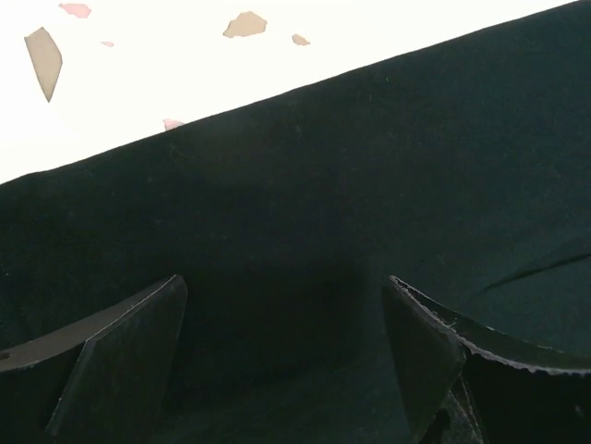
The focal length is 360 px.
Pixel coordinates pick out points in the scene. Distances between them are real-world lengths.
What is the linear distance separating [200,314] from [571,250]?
19.0cm

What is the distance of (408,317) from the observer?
11.2cm

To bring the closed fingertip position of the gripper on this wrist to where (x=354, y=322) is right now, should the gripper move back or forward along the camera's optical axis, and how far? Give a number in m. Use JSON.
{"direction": "forward", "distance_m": 0.024}

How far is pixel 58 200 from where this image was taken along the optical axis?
132 millimetres

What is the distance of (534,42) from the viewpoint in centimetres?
16.4

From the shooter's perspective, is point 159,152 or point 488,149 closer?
point 159,152

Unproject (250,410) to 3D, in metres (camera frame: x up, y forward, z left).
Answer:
(-0.085, 0.165, 0.023)

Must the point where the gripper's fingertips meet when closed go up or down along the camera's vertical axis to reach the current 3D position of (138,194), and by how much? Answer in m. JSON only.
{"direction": "up", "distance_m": 0.036}

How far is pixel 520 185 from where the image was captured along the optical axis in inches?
6.72

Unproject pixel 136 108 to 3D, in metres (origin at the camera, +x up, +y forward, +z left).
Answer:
(0.047, 0.144, 0.067)

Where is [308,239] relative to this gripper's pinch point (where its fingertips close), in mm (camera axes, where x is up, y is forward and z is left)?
(18, 15, -11)

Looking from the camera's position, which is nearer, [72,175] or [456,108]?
[72,175]

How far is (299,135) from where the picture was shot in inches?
6.00

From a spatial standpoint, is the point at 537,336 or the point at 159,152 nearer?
the point at 159,152

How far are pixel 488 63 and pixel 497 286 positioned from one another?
11.0 centimetres

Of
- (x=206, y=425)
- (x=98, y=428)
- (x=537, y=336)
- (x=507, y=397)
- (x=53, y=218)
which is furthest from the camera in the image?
(x=537, y=336)

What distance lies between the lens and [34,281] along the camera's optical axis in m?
0.132

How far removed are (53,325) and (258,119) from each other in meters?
0.113

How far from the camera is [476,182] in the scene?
0.168m

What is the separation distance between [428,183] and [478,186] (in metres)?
0.025

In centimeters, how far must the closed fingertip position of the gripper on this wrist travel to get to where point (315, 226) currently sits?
3.1

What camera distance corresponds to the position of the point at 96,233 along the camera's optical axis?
0.136 m

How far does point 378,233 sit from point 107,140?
0.123 metres

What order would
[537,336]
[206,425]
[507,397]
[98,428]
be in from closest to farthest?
[507,397]
[98,428]
[206,425]
[537,336]

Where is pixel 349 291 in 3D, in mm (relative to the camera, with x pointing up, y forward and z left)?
(-32, 171, -23)

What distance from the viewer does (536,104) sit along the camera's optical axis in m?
0.167
